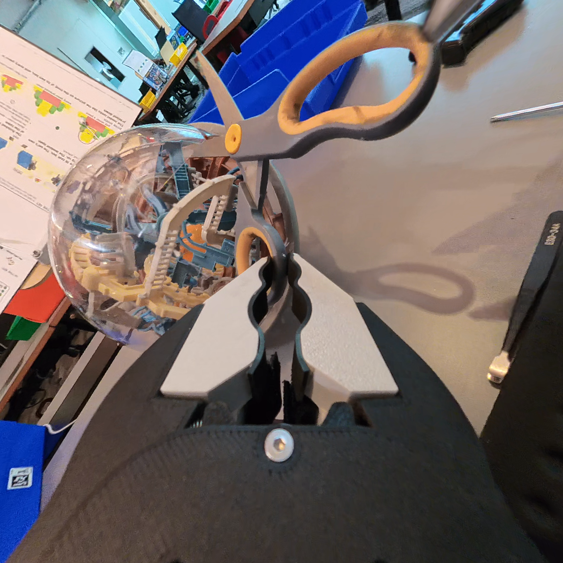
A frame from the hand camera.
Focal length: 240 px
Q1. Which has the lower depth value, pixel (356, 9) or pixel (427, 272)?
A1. pixel (427, 272)

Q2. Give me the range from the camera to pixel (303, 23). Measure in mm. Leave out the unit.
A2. 410

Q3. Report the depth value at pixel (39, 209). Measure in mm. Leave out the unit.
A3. 389

